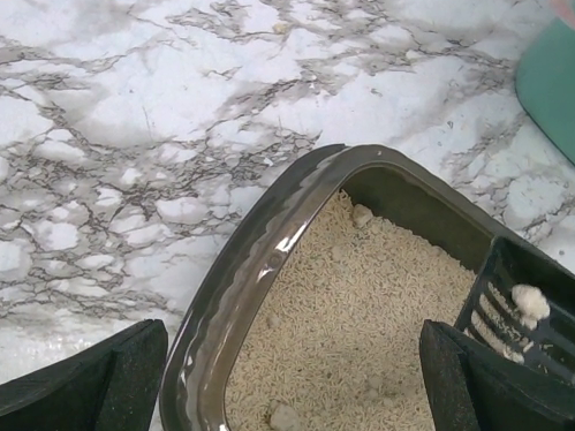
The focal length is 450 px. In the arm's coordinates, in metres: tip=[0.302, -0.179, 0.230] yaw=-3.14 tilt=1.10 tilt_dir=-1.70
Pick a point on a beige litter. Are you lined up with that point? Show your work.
Beige litter: at (327, 403)
Spot straight below the gripper: (238, 353)
Gap right in the image ≈ 0.070 m
Gap up in the image ≈ -0.037 m
Image right, in the arm's axes = (cos(yaw), sin(yaw)) = (cos(-3.14), sin(-3.14)) = (-1.000, -0.002)
Image up, in the arm's axes = (-sin(yaw), cos(yaw)) = (0.002, -1.000)
Move = gap right · image right + gap up · image up = 0.070 · (-1.000, -0.002) + (-0.037) · (0.002, -1.000) = (-0.070, 0.037) m
New position = tip + move = (0.302, -0.179) + (-0.070, 0.037) = (0.232, -0.142) m
Length of the move = √((-0.070)² + 0.037²) = 0.079 m
Lined up (within 0.02 m)? 0.079 ≥ 0.02, so no
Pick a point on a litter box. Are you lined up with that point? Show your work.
Litter box: at (384, 181)
Spot straight below the gripper: (238, 353)
Gap right in the image ≈ 0.093 m
Gap up in the image ≈ 0.120 m
Image right, in the arm's axes = (cos(yaw), sin(yaw)) = (cos(-3.14), sin(-3.14)) = (-1.000, -0.002)
Image up, in the arm's axes = (-sin(yaw), cos(yaw)) = (0.002, -1.000)
Move = gap right · image right + gap up · image up = 0.093 · (-1.000, -0.002) + 0.120 · (0.002, -1.000) = (-0.093, -0.120) m
New position = tip + move = (0.302, -0.179) + (-0.093, -0.120) = (0.209, -0.299) m
Length of the move = √((-0.093)² + (-0.120)²) = 0.152 m
Lined up (within 0.02 m)? 0.152 ≥ 0.02, so no
